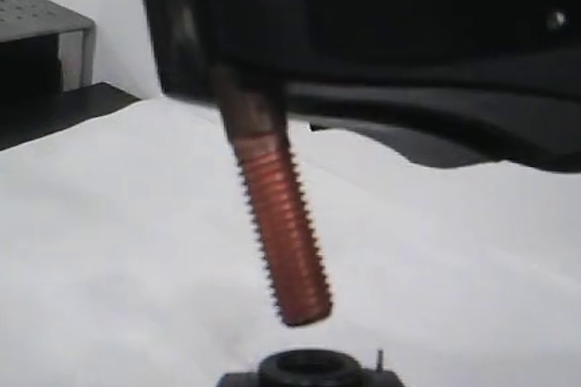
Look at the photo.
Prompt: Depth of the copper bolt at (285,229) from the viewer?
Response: About 10.8 cm.

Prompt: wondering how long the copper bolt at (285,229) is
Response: Best guess, 4.0 cm.

